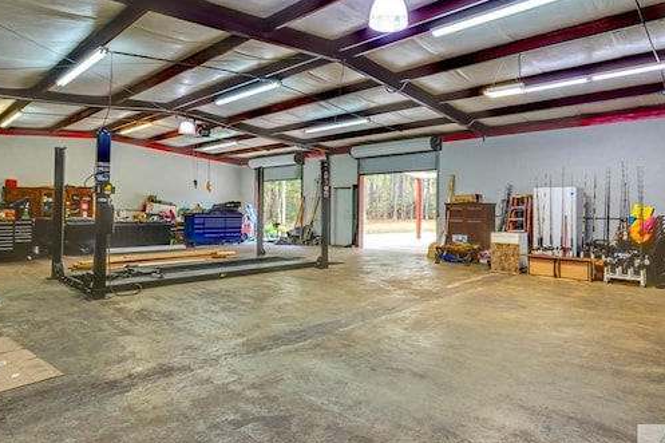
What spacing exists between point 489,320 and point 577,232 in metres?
4.39

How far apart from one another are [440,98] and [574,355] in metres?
5.36

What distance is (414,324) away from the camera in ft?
14.0

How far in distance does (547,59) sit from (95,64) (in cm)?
673

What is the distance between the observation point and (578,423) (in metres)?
2.34

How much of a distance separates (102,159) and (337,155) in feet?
27.7

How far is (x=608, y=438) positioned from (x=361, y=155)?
33.6 ft

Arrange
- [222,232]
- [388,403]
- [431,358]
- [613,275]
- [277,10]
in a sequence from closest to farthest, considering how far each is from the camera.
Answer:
[388,403] < [431,358] < [277,10] < [613,275] < [222,232]

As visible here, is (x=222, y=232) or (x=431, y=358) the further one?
(x=222, y=232)

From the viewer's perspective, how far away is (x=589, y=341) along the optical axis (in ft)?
12.2

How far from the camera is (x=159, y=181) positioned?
45.6ft

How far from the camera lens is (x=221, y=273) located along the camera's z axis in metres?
6.92

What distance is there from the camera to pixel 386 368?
3.13 m

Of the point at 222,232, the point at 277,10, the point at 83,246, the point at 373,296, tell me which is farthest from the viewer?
the point at 222,232

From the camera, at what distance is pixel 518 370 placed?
3.08 meters

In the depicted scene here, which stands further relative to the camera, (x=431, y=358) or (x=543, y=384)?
(x=431, y=358)

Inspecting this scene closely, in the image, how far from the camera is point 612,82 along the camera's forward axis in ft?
20.4

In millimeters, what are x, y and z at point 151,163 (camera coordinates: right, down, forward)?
(-5953, -1927, 13743)

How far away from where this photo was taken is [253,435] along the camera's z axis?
2.24 meters

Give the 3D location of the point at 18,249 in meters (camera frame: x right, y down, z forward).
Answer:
(-6.63, 0.57, 9.00)

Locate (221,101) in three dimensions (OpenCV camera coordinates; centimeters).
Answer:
(-216, -236, 799)

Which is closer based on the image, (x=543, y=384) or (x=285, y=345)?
(x=543, y=384)

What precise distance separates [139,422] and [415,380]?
1.72 meters
